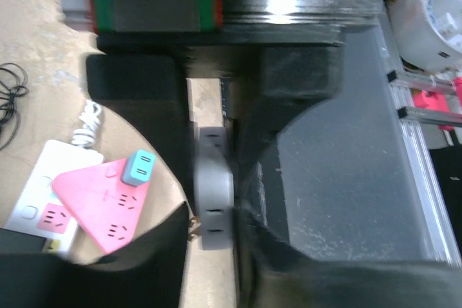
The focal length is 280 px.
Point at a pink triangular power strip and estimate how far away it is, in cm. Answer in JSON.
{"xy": [104, 202], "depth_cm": 36.4}
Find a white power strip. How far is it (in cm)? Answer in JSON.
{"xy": [40, 218], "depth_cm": 35.3}
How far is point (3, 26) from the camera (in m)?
0.43
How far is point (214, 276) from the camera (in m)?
0.45
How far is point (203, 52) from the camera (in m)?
0.06
